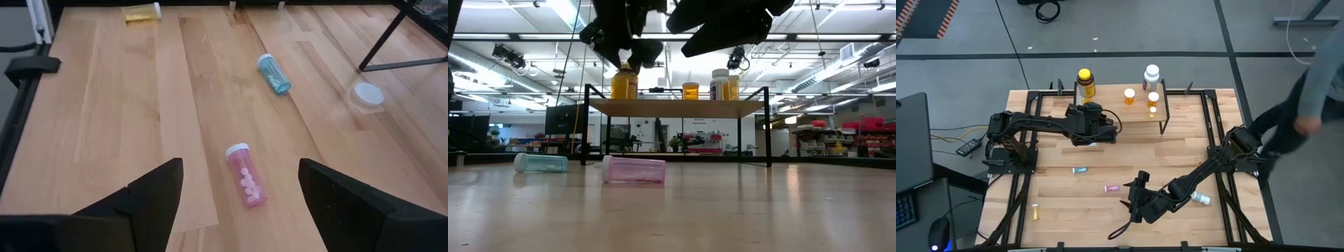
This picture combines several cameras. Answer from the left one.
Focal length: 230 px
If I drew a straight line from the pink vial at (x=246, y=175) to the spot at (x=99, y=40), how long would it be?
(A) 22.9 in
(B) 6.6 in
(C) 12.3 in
(C) 12.3 in
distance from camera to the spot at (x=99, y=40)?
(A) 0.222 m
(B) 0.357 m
(B) 0.357 m
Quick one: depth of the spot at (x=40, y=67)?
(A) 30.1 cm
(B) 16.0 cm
(A) 30.1 cm
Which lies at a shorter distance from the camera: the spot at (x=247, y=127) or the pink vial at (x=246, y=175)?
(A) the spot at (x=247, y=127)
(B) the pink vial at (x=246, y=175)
(B) the pink vial at (x=246, y=175)
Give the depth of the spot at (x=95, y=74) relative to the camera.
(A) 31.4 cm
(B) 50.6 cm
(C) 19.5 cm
(A) 31.4 cm
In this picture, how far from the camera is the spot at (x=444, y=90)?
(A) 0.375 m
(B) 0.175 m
(A) 0.375 m
